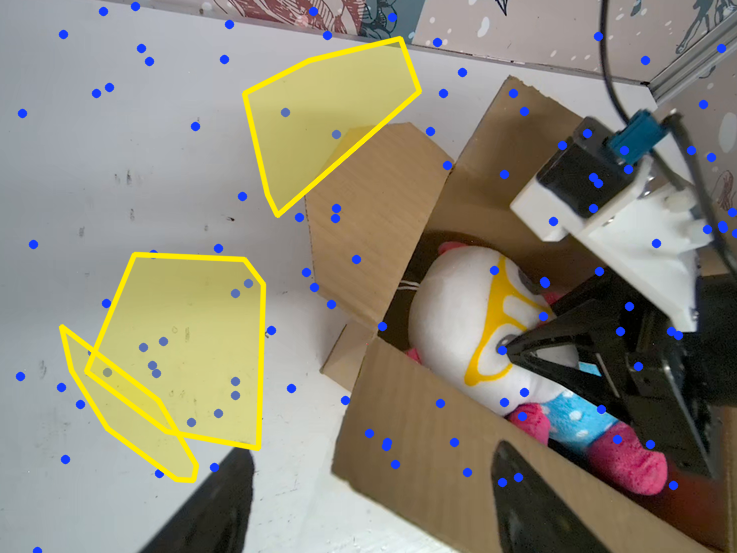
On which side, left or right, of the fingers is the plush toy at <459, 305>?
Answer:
right
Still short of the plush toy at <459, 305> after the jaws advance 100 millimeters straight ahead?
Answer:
yes
